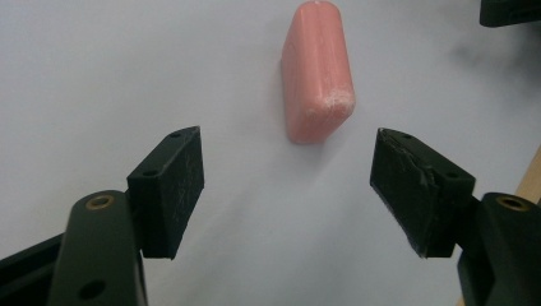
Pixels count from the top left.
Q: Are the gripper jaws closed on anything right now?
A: No, they're open and empty.
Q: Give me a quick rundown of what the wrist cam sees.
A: Two black gripper fingers are open at the left and right, over a plain light grey-white surface. A pink block-like object with rounded edges sits beyond them near the top center. There's part of something black in the top right corner and a tan, wood-like edge along the right side.
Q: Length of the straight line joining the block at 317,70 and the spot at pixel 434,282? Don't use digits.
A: fifteen centimetres
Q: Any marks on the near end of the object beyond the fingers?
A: Yes, a whitish scuffed patch.
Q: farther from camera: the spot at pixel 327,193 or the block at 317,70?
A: the spot at pixel 327,193
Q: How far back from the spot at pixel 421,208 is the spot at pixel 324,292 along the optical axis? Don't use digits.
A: nine centimetres
